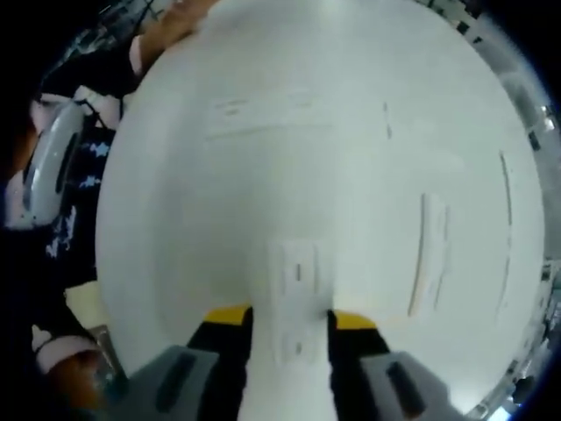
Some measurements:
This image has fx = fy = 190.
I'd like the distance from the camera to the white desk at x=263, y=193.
5.1 inches

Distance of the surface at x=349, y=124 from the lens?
5.1 inches

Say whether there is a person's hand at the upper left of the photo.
Yes, part of a hand is visible at the upper left.

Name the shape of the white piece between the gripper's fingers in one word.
Rectangular

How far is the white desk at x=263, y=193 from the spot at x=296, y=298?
3.1 inches

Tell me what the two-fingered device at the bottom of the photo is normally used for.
Gripping and picking up objects.

